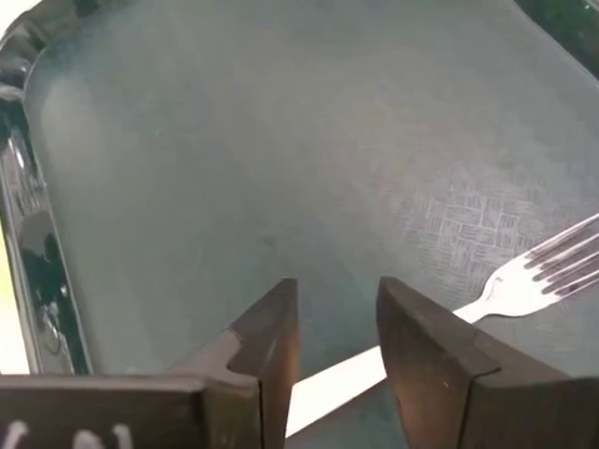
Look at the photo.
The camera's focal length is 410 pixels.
Give the depth of pixel (68, 136) relative to the camera.
[A] 15.7 cm
[B] 30.7 cm
B
camera to pixel (305, 339) distance pls
[A] 13.9 cm
[B] 21.0 cm
B
Okay, pixel (191, 145) versus pixel (530, 236): which one's closer to the camera?
[A] pixel (191, 145)
[B] pixel (530, 236)
B
Pixel (315, 303) — depth?
[A] 21.4 cm
[B] 12.1 cm
A
Please give distance of pixel (68, 136) from pixel (191, 145).
[A] 21.3 cm
[B] 11.2 cm
B
Depth to pixel (447, 193), please.
[A] 10.1 cm
[B] 21.0 cm
B
Estimate the camera's range to pixel (212, 258).
[A] 24.1 cm
[B] 49.1 cm
A
